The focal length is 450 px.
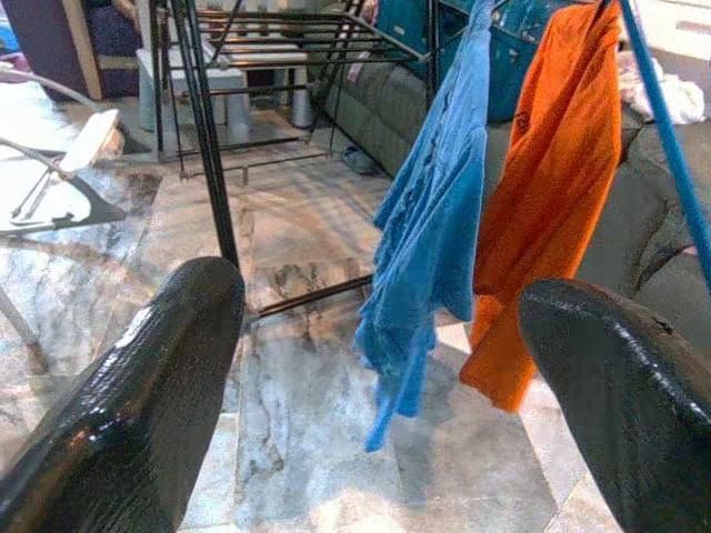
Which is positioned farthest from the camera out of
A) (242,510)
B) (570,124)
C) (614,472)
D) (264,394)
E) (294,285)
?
(294,285)

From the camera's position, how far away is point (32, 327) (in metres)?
0.968

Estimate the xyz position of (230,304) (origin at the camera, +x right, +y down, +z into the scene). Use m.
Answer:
(-0.027, 0.008, 0.091)

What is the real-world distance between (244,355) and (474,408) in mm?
523

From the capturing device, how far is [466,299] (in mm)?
538

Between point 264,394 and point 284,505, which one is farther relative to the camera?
point 264,394

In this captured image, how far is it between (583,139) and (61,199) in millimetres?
1327

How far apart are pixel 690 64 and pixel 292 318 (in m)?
1.013

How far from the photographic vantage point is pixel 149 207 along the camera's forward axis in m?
1.313

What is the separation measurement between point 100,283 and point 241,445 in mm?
546

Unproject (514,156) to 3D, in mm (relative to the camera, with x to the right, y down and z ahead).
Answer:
(225, -165, 677)

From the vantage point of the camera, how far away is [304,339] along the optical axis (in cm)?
106.3

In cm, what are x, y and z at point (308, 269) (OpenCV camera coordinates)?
(-15.2, 0.8, 123.8)

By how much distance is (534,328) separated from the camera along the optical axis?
99mm

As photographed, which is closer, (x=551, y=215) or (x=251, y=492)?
(x=551, y=215)

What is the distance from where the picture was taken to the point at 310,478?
0.839 metres

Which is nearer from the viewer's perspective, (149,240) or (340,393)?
(340,393)

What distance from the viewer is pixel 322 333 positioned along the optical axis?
1082 mm

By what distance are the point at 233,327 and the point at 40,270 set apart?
1238 millimetres

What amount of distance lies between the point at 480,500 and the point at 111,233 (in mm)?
1100

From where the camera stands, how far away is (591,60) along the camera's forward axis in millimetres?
565

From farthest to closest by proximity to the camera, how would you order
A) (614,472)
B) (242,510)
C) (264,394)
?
1. (264,394)
2. (242,510)
3. (614,472)

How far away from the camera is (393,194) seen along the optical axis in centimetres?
66.1
